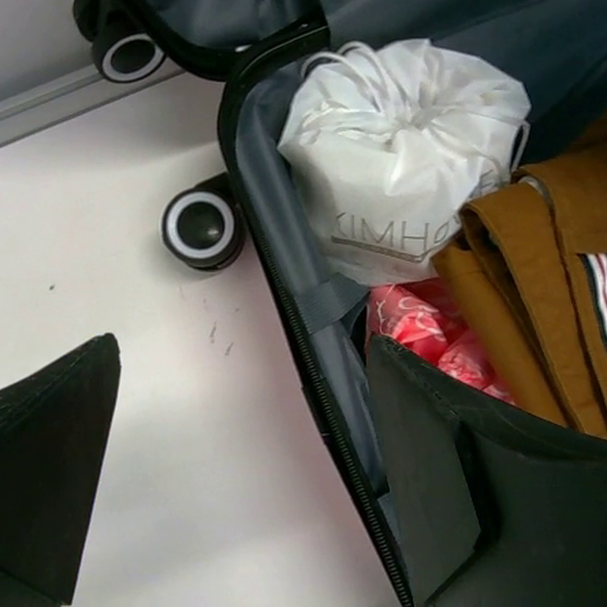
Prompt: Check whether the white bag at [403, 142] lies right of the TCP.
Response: Yes

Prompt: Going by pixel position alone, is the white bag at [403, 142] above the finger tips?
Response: Yes

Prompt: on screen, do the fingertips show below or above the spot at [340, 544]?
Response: Above

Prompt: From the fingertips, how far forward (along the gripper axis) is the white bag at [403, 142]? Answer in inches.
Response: 5.8 inches

